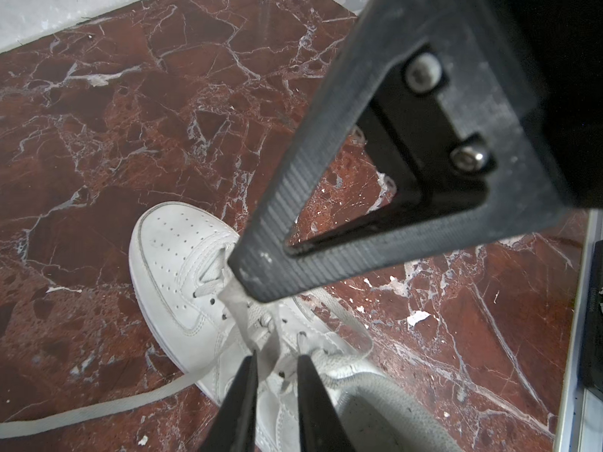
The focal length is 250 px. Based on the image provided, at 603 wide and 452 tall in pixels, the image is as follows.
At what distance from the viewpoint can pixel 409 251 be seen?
0.07m

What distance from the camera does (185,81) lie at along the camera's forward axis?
0.33 m

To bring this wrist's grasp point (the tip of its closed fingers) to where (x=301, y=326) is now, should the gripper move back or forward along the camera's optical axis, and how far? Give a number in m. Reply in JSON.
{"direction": "forward", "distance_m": 0.059}

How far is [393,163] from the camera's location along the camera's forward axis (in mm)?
87

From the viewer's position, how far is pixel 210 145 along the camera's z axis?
11.66 inches

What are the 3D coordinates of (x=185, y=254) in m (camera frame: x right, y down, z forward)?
(-0.086, 0.020, 0.180)

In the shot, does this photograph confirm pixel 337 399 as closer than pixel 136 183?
Yes

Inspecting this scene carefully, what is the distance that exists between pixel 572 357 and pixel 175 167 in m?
0.47

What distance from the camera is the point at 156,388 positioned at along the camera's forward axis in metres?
0.19

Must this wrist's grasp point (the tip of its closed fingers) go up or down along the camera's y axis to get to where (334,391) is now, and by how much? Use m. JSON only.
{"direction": "down", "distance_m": 0.030}

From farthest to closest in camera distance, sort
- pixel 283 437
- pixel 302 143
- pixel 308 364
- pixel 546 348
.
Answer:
pixel 546 348 > pixel 283 437 > pixel 308 364 > pixel 302 143

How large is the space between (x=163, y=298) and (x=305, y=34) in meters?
0.45

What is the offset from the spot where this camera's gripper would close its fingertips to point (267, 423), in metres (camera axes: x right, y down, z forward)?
(-0.010, 0.055, 0.051)

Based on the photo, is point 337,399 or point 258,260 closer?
point 258,260

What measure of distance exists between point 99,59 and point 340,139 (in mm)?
411

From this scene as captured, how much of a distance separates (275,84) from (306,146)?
352mm

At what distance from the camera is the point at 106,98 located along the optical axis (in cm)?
28.5

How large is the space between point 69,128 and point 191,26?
23.4cm

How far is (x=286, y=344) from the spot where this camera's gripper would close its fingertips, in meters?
0.05

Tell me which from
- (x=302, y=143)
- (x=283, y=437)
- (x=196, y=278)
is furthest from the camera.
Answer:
(x=196, y=278)

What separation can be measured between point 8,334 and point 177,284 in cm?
14.9

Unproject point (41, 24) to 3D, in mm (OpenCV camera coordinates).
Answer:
(-357, -259, 313)

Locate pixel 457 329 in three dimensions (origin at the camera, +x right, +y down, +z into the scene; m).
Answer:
(0.160, 0.100, 0.280)

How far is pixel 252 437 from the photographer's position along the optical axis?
8.0 cm

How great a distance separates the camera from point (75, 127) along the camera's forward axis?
262mm

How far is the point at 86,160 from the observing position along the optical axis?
0.25 meters
